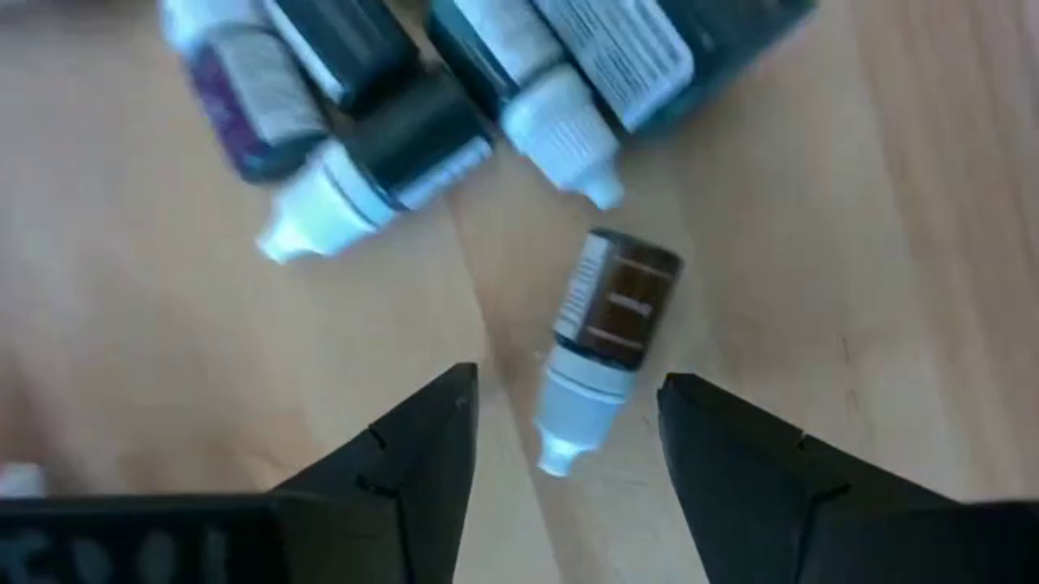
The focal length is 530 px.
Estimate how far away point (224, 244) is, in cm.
10.9
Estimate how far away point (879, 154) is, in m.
0.107
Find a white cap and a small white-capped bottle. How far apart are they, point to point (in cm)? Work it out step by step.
White cap: pixel (554, 124), depth: about 9.1 cm
Small white-capped bottle: pixel (499, 47), depth: about 8.8 cm
Difference across the image: about 1.5 cm
Depth difference = 9.1 - 8.8 = 0.3 cm
Straight-line distance = sqrt(difference across the image^2 + depth difference^2) = sqrt(1.5^2 + 0.3^2) = 1.5 cm
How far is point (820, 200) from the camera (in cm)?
10.8
